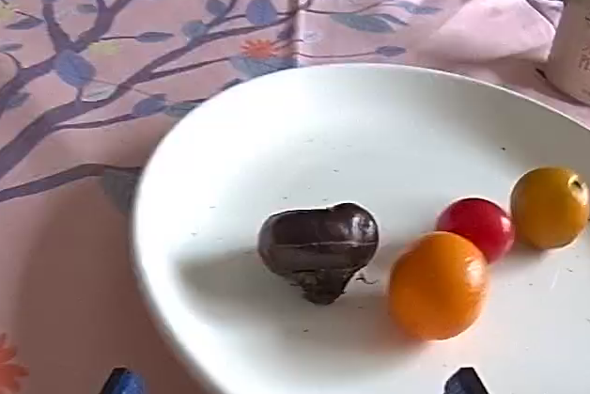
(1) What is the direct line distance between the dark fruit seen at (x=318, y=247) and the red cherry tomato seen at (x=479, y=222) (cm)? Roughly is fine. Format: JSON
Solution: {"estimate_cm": 7}
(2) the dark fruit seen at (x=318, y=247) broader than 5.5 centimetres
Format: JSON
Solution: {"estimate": false}
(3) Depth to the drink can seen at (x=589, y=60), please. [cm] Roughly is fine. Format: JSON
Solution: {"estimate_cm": 37}
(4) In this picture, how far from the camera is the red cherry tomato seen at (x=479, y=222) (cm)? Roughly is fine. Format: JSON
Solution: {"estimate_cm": 22}
